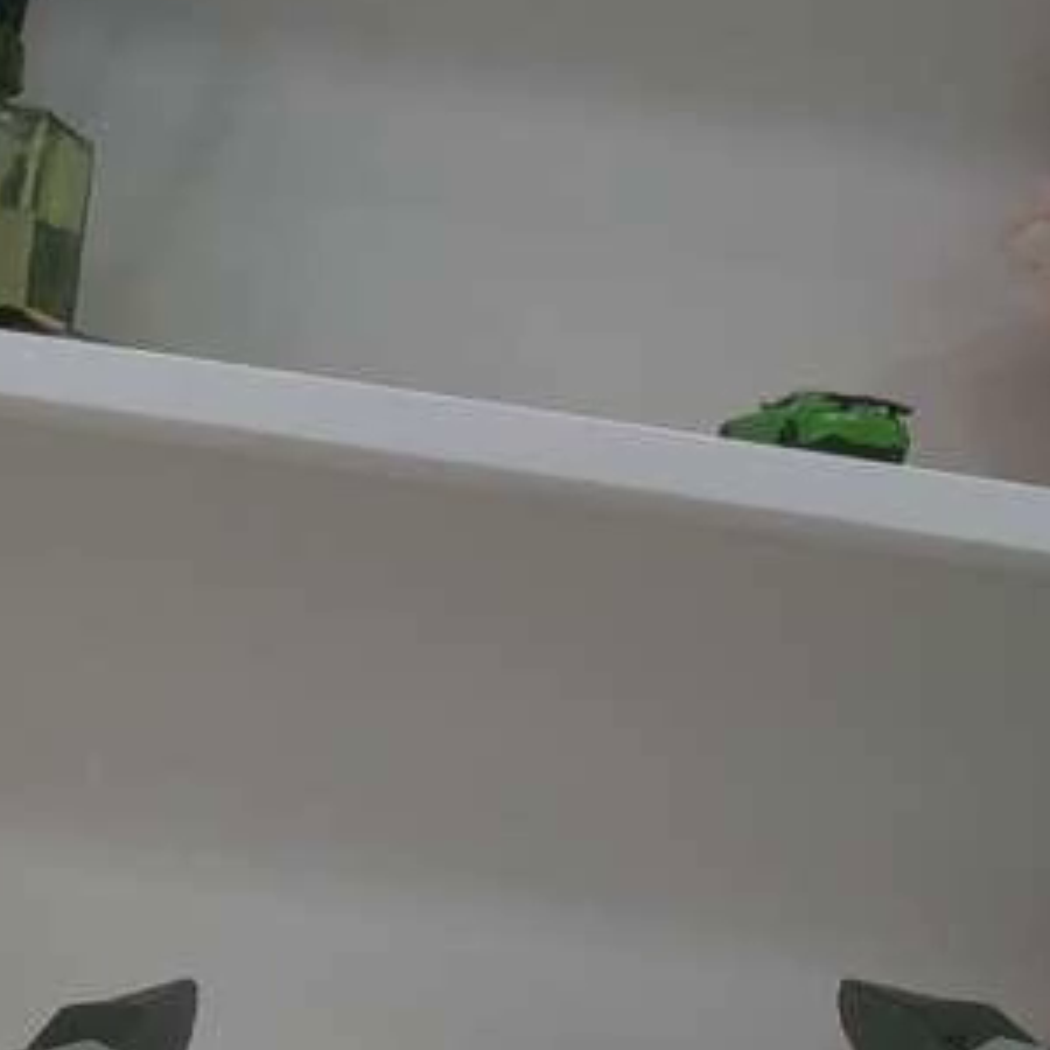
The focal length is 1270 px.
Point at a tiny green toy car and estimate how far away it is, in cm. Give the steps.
Location: (817, 421)
Edges: (750, 411), (912, 434)
Size in pixels = √((912 − 750)² + (434 − 411)²) = 164 px
Actual size ≈ 4.9 cm
Distance from the camera = focal length × actual size ÷ size in pixels = 1270 × 4.9 ÷ 164 = 37.9 cm
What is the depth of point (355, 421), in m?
0.346
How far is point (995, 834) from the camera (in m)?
0.557
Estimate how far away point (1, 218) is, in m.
0.432
